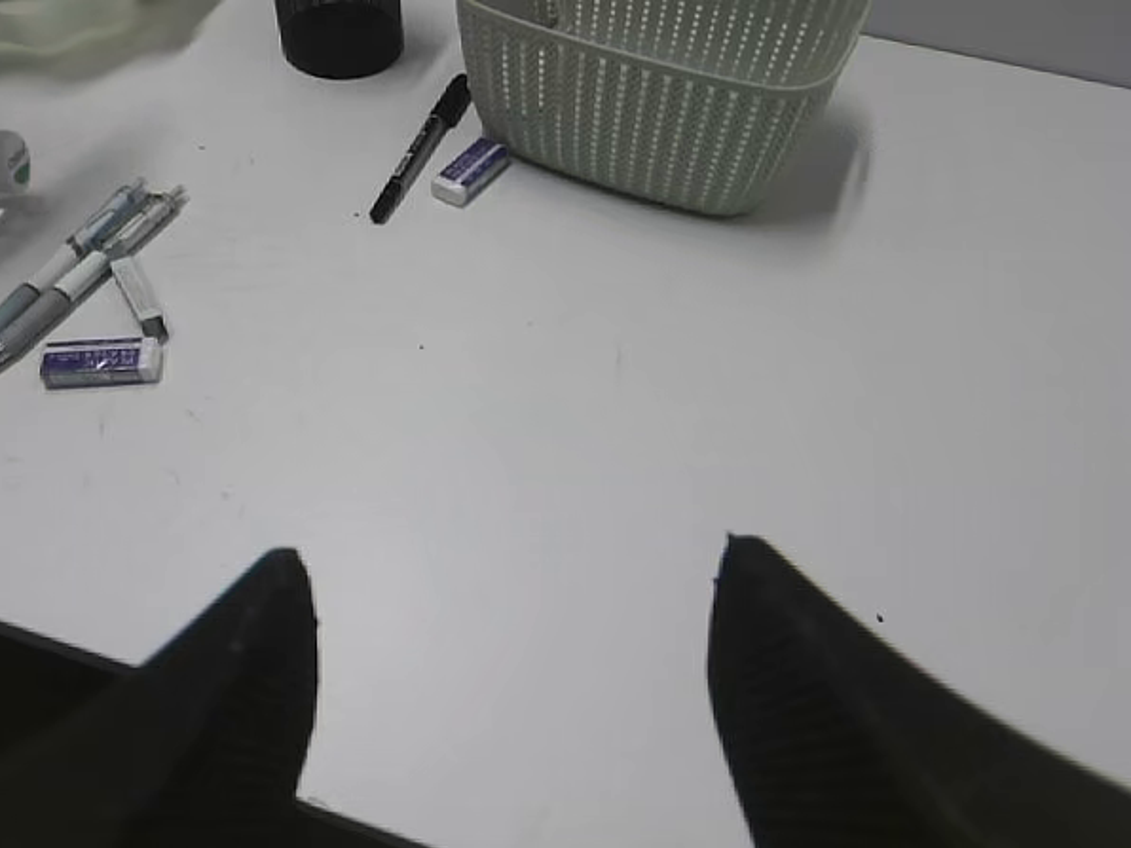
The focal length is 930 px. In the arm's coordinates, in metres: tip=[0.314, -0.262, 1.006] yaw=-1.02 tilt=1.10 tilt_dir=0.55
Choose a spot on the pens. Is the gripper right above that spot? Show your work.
Pens: pixel (55, 270)
Where the gripper would land: below the picture
Error right in the picture ≈ -0.222 m
Error up in the picture ≈ 0.298 m
Picture right, in the arm's axes = (cos(yaw), sin(yaw)) = (cos(-1.02), sin(-1.02)) = (0.523, -0.852)
Picture up, in the arm's axes = (-sin(yaw), cos(yaw)) = (0.852, 0.523)
Move = error right × picture right + error up × picture up = -0.222 × (0.523, -0.852) + 0.298 × (0.852, 0.523) = (0.138, 0.345) m
New position = tip + move = (0.314, -0.262) + (0.138, 0.345) = (0.452, 0.083) m
Length of the move = √(0.138² + 0.345²) = 0.372 m
Lined up (within 0.02 m)? 0.372 ≥ 0.02, so no
